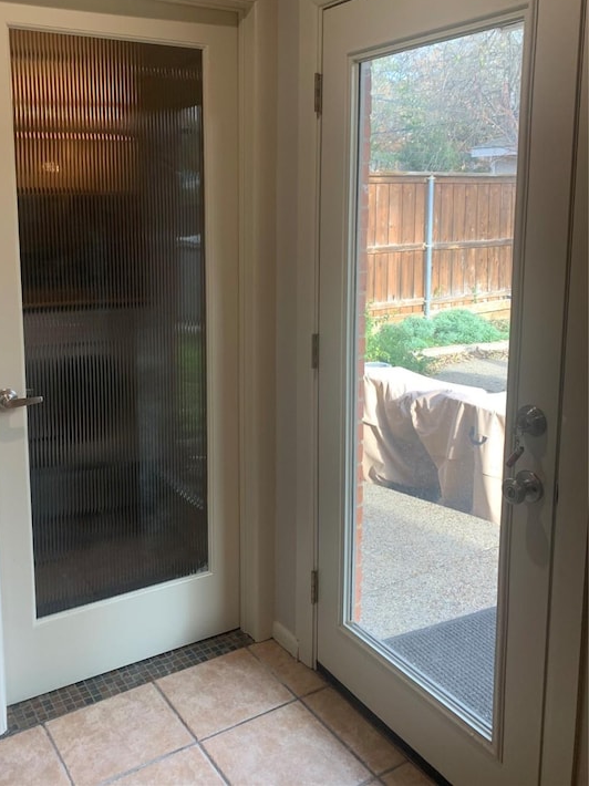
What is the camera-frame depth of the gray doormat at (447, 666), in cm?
179.4
